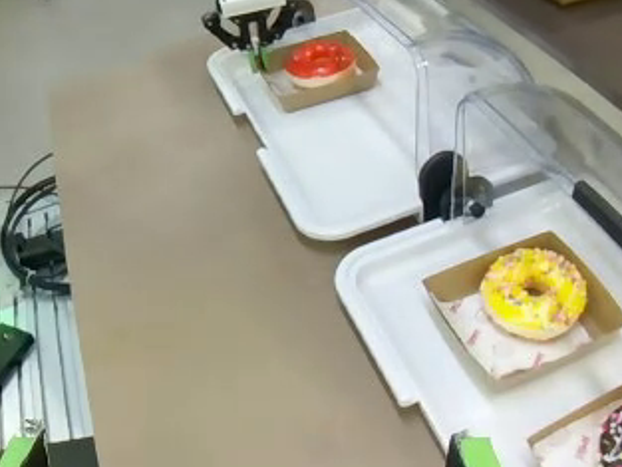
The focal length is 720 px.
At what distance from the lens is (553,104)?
1.827ft

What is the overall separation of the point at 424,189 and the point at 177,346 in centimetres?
28.5

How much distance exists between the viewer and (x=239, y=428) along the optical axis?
1.954 ft

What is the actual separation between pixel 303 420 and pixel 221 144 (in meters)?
0.422

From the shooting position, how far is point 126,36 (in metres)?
3.130

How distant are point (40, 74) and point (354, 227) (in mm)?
2702

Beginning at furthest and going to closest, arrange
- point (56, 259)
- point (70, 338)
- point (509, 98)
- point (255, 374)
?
point (56, 259)
point (70, 338)
point (255, 374)
point (509, 98)

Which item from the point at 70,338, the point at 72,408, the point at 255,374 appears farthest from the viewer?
the point at 70,338

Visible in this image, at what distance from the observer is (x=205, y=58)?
107.2 centimetres

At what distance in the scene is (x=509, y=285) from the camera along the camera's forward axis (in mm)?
623

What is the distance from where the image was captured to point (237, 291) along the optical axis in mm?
713

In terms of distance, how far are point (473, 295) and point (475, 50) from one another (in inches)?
8.69

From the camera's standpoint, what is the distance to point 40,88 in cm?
291.2

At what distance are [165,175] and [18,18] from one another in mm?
3241

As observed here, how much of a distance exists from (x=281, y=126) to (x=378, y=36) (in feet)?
0.814

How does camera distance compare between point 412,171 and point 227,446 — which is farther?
point 412,171

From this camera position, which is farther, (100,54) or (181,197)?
(100,54)

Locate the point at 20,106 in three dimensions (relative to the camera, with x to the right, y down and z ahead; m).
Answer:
(-1.212, -0.544, 2.829)

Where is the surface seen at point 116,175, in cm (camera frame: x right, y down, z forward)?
(-24.5, -7.4, 88.6)

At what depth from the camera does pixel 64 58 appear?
121.38 inches

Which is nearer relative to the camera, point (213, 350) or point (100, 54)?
point (213, 350)

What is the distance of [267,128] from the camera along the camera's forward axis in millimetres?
901

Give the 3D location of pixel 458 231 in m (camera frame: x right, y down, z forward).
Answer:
(0.145, -0.002, 0.698)
